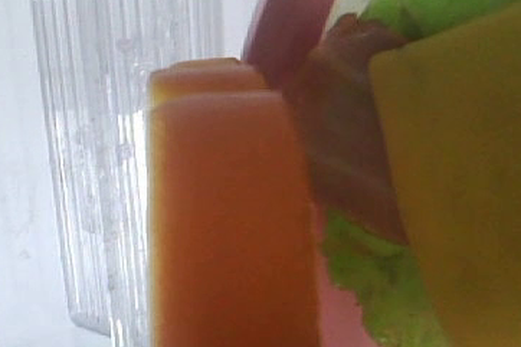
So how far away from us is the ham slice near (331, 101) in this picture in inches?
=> I'd estimate 7.3 in.
